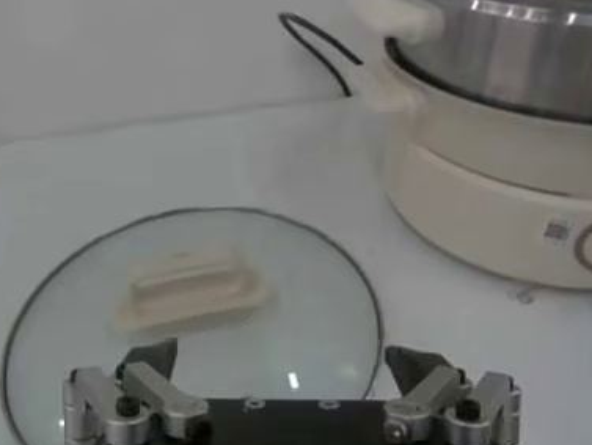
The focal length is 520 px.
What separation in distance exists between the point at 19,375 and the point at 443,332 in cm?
31.3

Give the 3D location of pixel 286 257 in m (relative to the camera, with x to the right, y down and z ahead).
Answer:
(-0.009, 0.030, 0.447)

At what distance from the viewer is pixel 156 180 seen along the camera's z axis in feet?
1.81

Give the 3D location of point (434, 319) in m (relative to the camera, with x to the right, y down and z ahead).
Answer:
(0.104, 0.074, 0.401)

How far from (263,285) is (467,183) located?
171 millimetres

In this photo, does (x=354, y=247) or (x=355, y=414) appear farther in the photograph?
(x=354, y=247)

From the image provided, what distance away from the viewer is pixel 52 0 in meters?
0.56

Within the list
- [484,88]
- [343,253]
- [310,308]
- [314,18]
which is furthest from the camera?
[314,18]

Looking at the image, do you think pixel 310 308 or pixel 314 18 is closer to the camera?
pixel 310 308

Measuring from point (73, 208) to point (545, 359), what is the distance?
443 mm

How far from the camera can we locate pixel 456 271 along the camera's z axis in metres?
0.44

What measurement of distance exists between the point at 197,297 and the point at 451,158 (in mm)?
218

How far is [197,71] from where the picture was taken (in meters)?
0.64

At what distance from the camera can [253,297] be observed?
37.5cm

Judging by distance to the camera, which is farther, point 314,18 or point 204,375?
point 314,18

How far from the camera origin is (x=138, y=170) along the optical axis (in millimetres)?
566

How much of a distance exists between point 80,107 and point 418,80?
43.6cm

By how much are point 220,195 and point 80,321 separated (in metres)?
0.19

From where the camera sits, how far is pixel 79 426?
16.0 cm

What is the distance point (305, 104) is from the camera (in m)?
0.69

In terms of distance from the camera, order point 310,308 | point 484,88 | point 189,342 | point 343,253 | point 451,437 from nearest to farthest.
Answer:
1. point 451,437
2. point 484,88
3. point 189,342
4. point 310,308
5. point 343,253

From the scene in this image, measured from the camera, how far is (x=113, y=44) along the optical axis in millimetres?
597

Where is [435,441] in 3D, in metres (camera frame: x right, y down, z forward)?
(0.040, 0.063, 0.150)
